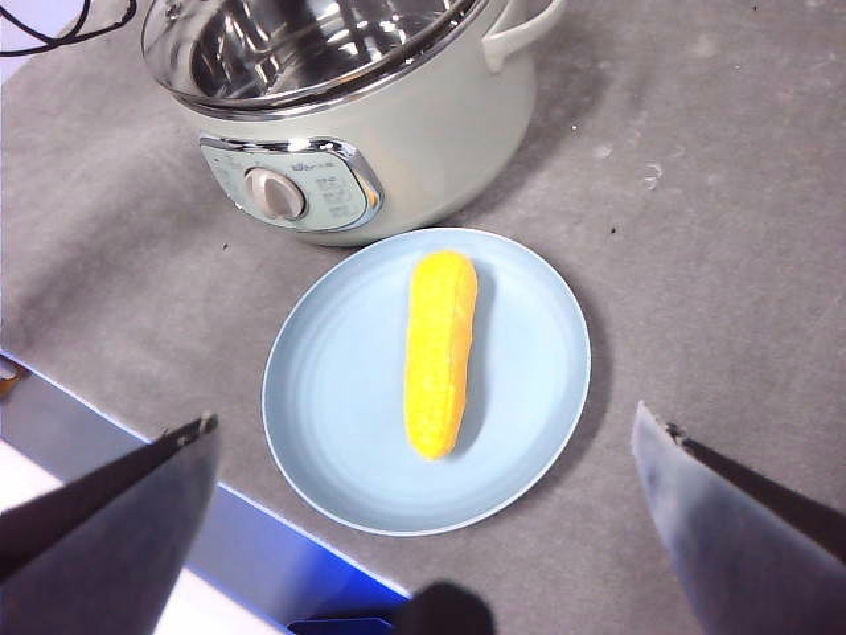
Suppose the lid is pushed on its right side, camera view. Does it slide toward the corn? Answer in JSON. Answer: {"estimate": "no"}
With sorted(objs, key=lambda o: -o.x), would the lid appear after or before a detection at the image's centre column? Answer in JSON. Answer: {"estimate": "after"}
